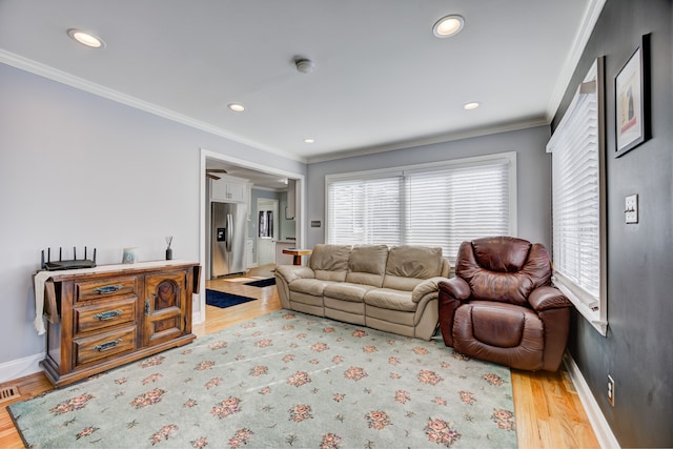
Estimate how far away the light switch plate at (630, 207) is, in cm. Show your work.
Edges: (631, 194), (631, 224)
True span ≈ 13.4 cm
Apparent span = 224 - 194 = 30 px
Focal length ≈ 280 px
Distance = focal length * true span / apparent span = 280 * 13.4 / 30 = 125.1 cm
